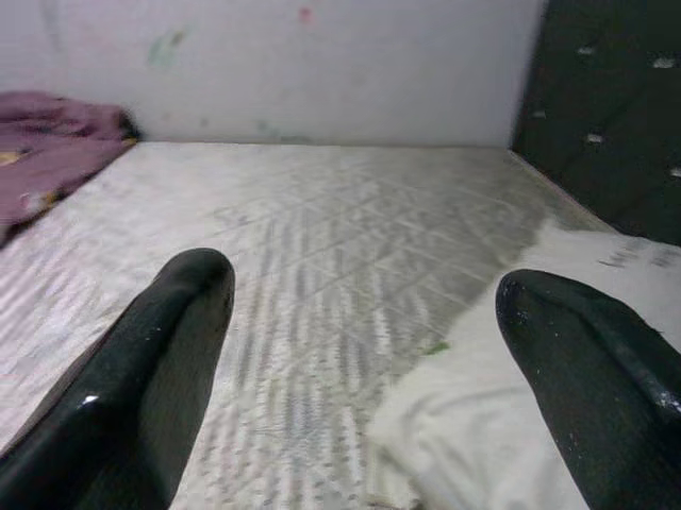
Prompt: Is the surface at (x=148, y=349) less than 14cm away from where the picture was taken? Reply YES or NO.
Response: YES

Prompt: Is the surface at (x=365, y=200) less than 40cm away from where the picture was taken? Reply YES or NO.
Response: NO

Prompt: Is the surface at (x=29, y=214) less than 200cm away from where the picture was taken? Reply YES or NO.
Response: YES

Prompt: Is the surface at (x=23, y=256) less than 40cm away from where the picture was taken? Reply YES or NO.
Response: NO

Prompt: Is the surface at (x=17, y=168) less than 200cm away from where the picture was taken? Reply YES or NO.
Response: YES

